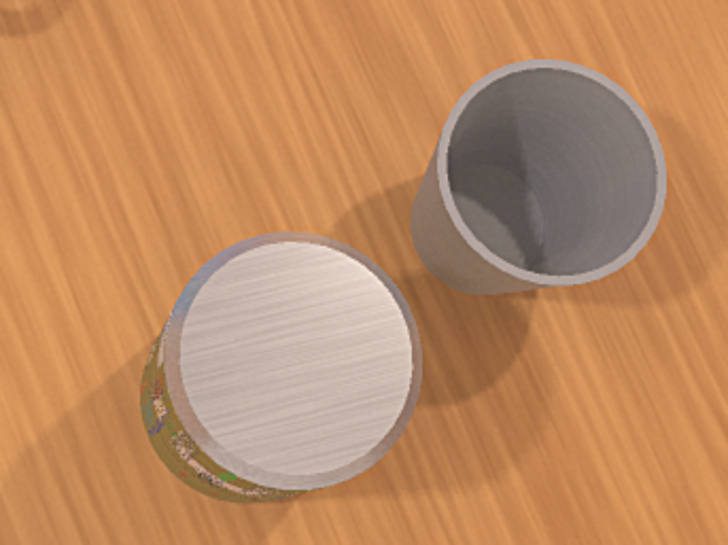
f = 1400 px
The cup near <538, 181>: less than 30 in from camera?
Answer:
yes
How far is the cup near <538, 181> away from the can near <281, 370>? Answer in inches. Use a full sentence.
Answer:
The actual distance between the cup near <538, 181> and the can near <281, 370> is close to 6.8 in.
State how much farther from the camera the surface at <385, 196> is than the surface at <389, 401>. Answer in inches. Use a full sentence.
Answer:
The depth of the surface at <385, 196> minus the depth of the surface at <389, 401> comes out to 5.1 in.
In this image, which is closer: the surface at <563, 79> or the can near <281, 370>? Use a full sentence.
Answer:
Of the surface at <563, 79> and the can near <281, 370>, the one in front from the camera's view is the can near <281, 370>.
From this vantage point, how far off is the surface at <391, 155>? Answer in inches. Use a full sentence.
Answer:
The camera's distance to the surface at <391, 155> comes out to 20.8 in.
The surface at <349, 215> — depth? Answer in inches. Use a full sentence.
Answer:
The picture puts the surface at <349, 215> at a depth of 20.5 in.
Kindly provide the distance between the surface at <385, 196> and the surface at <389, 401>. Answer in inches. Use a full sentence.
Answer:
The estimated distance from the surface at <389, 401> to the surface at <385, 196> is 5.7 in.
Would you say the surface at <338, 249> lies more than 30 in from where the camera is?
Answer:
no
